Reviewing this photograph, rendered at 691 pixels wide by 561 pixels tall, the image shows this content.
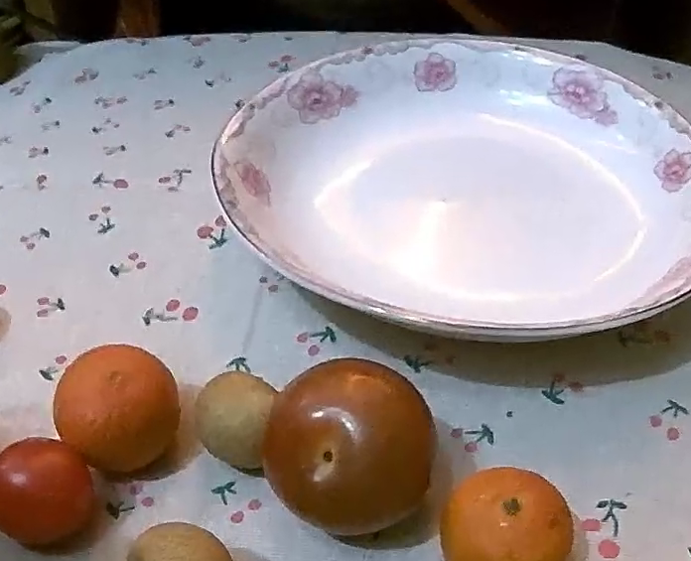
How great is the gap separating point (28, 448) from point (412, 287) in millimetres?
129

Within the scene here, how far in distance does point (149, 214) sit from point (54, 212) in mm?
44

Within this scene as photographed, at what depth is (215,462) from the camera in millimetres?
196

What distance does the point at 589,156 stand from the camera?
28.9 cm

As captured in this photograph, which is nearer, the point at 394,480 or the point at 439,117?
the point at 394,480

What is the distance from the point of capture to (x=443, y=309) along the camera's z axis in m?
0.231

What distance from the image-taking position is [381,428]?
0.161 meters

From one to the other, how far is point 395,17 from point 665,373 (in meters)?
0.315

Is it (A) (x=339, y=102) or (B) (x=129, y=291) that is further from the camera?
(A) (x=339, y=102)

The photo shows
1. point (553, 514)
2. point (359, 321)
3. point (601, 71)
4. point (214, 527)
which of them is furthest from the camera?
point (601, 71)

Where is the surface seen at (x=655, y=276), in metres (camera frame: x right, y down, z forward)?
(0.102, -0.005, 0.226)

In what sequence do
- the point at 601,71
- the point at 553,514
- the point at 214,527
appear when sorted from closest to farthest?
the point at 553,514, the point at 214,527, the point at 601,71

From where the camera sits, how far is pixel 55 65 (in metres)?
0.417

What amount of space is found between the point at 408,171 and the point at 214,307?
0.097 meters

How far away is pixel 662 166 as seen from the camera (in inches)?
10.44

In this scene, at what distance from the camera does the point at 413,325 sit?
194mm

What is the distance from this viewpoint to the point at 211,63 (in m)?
0.398

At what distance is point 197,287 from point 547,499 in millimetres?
146

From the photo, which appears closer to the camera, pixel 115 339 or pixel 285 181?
pixel 115 339

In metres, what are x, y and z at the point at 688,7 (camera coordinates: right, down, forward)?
(0.212, -0.170, 0.390)

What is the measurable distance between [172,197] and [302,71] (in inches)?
2.99

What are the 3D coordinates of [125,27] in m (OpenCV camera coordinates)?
(-0.137, -0.173, 0.456)

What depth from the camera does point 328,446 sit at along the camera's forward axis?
0.161 m
